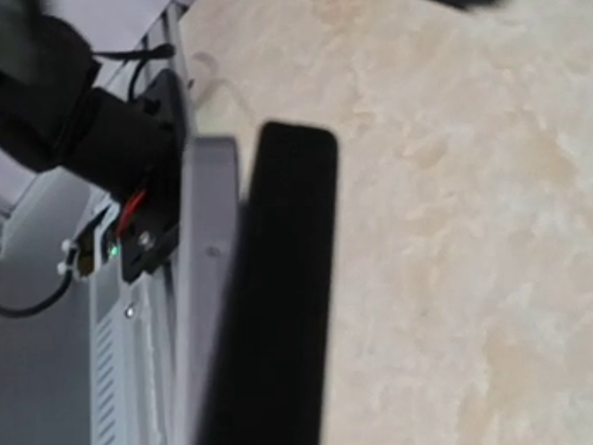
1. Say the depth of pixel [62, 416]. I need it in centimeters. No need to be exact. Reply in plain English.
Relative to the camera, pixel [62, 416] sits at a depth of 56 centimeters.
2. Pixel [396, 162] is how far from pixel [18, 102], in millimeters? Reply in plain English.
Taking depth into account, pixel [18, 102] and pixel [396, 162] are 255 millimeters apart.
